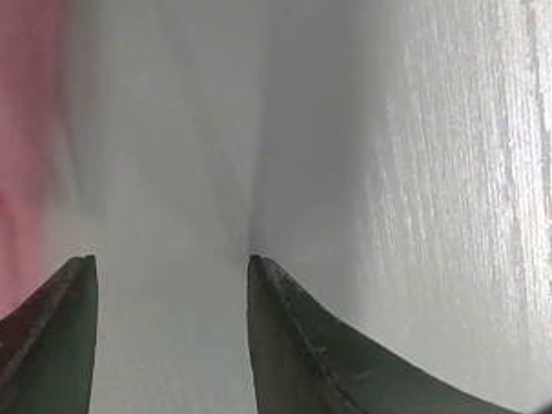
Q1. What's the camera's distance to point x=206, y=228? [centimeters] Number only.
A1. 16

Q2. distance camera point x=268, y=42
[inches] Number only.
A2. 5

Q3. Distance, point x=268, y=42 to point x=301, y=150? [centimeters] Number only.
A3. 2

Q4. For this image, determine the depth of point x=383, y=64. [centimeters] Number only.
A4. 14

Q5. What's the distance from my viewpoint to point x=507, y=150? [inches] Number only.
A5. 6

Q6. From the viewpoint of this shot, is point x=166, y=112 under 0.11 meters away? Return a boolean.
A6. False

